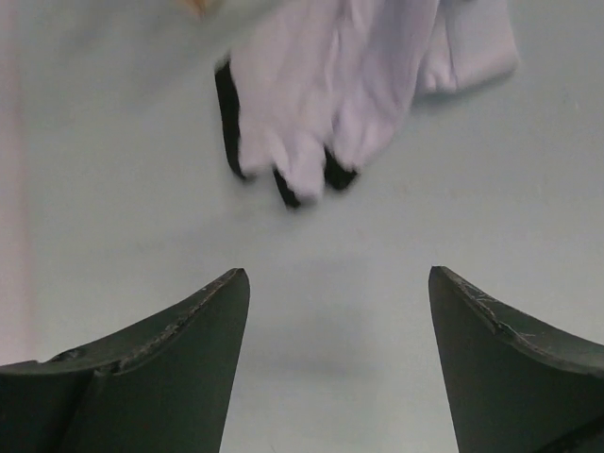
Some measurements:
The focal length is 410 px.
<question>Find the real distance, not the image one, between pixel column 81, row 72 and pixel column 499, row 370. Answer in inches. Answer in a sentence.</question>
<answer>A straight line from pixel column 81, row 72 to pixel column 499, row 370 would be 20.5 in long.</answer>
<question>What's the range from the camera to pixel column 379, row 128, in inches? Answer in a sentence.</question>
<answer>The camera sees pixel column 379, row 128 at a depth of 9.6 in.</answer>
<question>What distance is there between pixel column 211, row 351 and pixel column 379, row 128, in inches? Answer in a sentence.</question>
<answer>The distance of pixel column 211, row 351 from pixel column 379, row 128 is about 6.9 in.</answer>
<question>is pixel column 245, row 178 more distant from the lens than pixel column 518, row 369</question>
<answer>yep</answer>
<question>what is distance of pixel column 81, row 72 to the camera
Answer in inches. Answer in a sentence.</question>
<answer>Relative to the camera, pixel column 81, row 72 sits at a depth of 18.5 in.</answer>
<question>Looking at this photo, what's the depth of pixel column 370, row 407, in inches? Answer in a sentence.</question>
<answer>Pixel column 370, row 407 appears at a camera distance of 9.8 in.</answer>
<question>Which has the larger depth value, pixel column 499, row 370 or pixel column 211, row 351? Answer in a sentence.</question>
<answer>Given pixel column 499, row 370 and pixel column 211, row 351, the farther one from the lens is pixel column 211, row 351.</answer>
